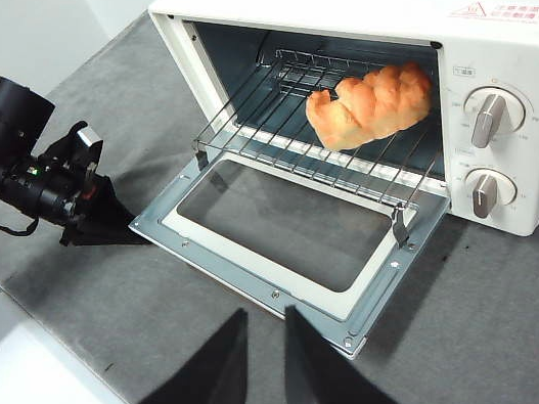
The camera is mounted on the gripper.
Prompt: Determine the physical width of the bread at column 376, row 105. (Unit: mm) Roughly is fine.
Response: 52

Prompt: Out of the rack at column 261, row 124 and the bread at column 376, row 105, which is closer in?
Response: bread

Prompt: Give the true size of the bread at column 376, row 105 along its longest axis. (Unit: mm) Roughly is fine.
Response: 100

